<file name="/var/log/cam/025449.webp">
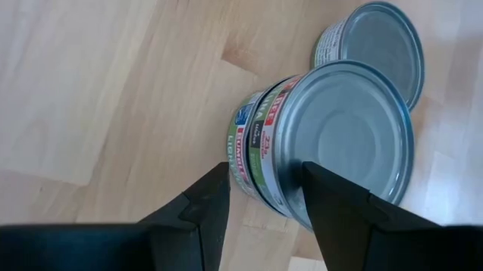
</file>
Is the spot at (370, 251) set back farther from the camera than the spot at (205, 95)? no
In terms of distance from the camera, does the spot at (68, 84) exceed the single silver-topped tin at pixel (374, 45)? no
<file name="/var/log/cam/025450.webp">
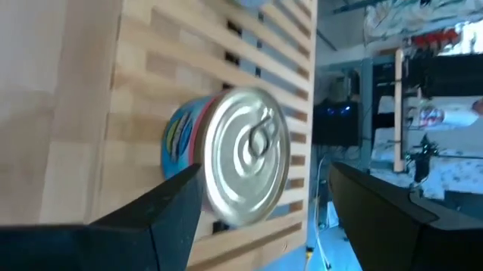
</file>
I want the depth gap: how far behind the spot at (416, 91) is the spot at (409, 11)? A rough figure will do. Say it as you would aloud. ninety-three centimetres
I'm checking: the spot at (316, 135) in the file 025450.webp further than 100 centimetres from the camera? yes
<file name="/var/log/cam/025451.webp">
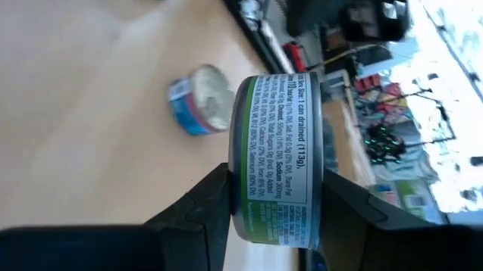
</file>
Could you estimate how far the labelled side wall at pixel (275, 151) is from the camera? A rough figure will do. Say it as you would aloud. nine centimetres
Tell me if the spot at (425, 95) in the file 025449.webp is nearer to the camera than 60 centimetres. yes
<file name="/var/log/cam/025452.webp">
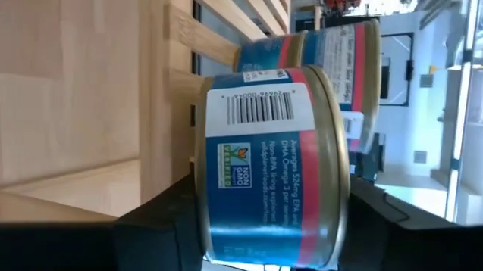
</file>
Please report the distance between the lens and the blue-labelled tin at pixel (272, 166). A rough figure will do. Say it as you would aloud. eight centimetres
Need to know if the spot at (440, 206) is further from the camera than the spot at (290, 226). yes
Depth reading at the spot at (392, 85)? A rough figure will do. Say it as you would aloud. three hundred forty-one centimetres
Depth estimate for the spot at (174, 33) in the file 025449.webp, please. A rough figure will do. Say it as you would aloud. fourteen centimetres
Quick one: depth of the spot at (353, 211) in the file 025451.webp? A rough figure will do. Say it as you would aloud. six centimetres
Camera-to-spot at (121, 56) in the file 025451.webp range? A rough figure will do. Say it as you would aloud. twenty-four centimetres
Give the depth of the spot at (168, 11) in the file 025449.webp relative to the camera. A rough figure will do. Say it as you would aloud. fourteen centimetres
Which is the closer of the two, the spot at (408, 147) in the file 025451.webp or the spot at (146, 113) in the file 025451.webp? the spot at (146, 113) in the file 025451.webp
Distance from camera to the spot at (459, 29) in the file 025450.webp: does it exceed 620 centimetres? no
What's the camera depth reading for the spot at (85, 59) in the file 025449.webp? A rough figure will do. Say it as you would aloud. thirteen centimetres
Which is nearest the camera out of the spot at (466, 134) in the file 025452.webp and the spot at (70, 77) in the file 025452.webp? the spot at (70, 77) in the file 025452.webp
